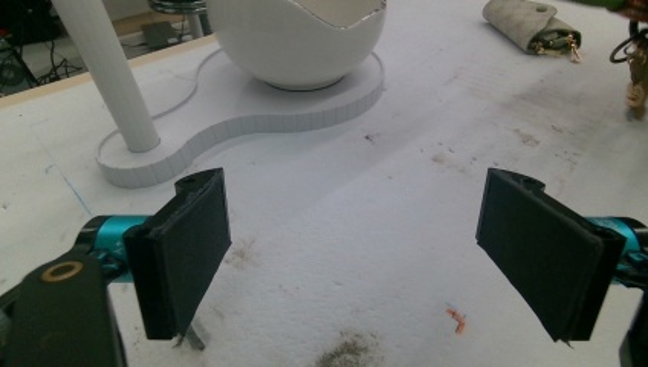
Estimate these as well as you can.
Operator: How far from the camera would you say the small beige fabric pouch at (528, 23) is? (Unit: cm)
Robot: 35.0 cm.
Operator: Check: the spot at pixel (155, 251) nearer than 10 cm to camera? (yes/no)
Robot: Yes.
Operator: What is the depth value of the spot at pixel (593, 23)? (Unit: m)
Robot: 0.430 m.
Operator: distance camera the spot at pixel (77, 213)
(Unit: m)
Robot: 0.187 m.
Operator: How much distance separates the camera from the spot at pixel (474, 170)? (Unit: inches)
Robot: 8.4 in.
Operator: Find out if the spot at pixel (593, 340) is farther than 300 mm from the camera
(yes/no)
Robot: No.
